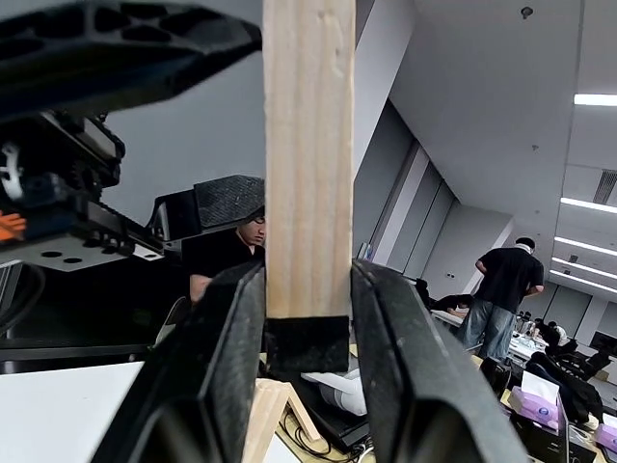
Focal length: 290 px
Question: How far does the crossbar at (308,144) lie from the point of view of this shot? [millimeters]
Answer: 93mm.

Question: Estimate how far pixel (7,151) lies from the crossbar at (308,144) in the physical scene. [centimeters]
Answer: 10cm.

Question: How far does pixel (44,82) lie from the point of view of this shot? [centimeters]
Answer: 7cm.

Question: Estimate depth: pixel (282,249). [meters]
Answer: 0.10m.

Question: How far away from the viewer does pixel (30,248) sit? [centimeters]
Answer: 10cm.

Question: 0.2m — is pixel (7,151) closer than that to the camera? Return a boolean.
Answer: True

